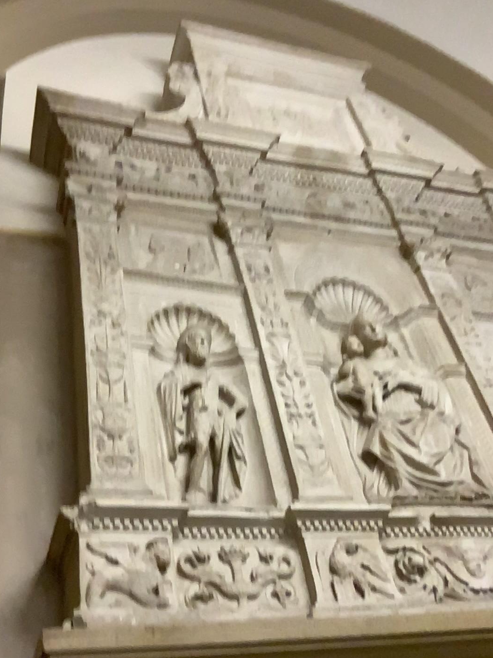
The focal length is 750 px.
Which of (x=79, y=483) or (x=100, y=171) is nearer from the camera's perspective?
(x=79, y=483)

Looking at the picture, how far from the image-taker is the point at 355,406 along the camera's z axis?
7.82 ft

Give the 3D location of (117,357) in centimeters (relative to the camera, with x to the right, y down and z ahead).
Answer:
(-37, 8, 217)

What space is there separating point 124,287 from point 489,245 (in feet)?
5.69

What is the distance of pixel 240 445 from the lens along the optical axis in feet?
7.12

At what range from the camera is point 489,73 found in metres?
4.29

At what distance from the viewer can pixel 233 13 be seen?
4.31m

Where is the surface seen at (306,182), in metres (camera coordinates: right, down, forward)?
(0.26, -0.63, 3.24)

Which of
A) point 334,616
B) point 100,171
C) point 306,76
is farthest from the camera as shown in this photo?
point 306,76

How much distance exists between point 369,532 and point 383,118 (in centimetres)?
234

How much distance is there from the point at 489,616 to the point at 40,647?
1.04m

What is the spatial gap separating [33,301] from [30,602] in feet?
3.40

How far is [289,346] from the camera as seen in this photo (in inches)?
95.7

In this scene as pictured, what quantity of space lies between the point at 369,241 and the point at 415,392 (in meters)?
0.83

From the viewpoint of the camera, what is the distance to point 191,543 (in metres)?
1.81

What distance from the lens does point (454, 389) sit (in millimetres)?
2586

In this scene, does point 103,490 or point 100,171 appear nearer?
point 103,490

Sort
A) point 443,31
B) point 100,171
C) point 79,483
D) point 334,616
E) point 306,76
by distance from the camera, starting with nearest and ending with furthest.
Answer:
point 334,616 → point 79,483 → point 100,171 → point 306,76 → point 443,31

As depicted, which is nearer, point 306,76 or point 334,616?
point 334,616

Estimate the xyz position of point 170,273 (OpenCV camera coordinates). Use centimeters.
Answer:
(-26, -19, 259)

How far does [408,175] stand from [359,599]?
7.06ft

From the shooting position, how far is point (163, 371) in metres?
2.25

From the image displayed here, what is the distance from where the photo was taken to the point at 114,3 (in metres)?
3.91
